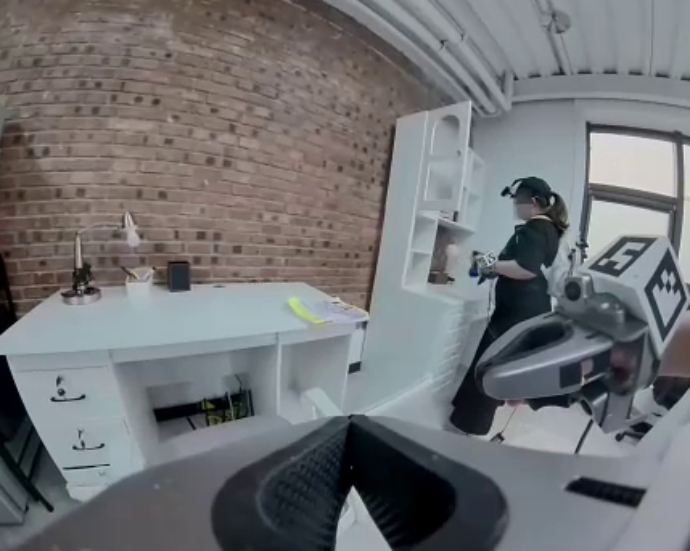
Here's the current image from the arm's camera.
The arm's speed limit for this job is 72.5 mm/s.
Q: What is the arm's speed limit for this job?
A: 72.5 mm/s
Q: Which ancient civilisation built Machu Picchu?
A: The Inca
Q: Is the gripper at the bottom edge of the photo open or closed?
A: The gripper is open.
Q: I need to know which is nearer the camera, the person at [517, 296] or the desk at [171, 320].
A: the desk
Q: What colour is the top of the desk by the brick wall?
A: White
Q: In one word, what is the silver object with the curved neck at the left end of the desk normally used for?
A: Lighting
